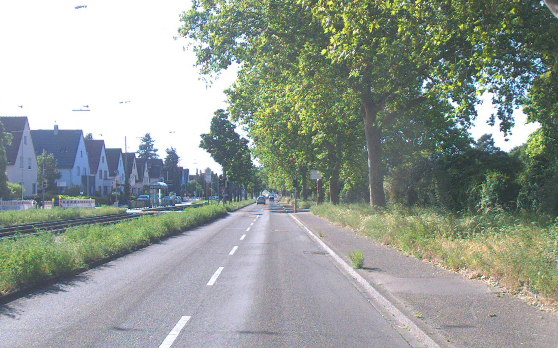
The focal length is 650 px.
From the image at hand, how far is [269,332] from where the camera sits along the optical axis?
24.8ft

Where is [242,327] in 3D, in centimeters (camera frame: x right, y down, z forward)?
(-45, 178, 793)

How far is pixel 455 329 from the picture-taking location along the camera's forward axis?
7.36 metres

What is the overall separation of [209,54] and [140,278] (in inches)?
580

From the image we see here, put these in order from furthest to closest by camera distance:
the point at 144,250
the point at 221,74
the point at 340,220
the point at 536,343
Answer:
the point at 340,220 → the point at 221,74 → the point at 144,250 → the point at 536,343

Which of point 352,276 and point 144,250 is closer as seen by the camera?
point 352,276

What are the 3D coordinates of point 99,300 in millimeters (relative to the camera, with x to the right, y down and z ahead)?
(-2769, 1854, 10062)

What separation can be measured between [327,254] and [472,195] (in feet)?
52.7

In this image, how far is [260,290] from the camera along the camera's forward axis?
36.4 ft

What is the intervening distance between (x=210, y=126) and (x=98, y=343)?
68.8 m

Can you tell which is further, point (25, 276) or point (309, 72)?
point (309, 72)

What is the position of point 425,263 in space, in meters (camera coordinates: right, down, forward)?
(3.23, 1.89, 14.36)

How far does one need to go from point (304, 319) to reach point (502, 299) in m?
2.88

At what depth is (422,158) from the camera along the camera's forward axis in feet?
155

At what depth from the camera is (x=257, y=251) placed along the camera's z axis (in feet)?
62.2

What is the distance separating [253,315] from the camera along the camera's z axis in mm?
8787

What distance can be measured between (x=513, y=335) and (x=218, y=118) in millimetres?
69757

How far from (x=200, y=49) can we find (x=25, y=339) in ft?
63.8

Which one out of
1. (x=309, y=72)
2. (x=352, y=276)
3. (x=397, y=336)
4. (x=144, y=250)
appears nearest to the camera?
(x=397, y=336)

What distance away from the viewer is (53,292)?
10.9 meters

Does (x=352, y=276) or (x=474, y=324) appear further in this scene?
(x=352, y=276)

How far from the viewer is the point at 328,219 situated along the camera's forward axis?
37.9 m

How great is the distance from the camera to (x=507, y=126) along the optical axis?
24365 millimetres
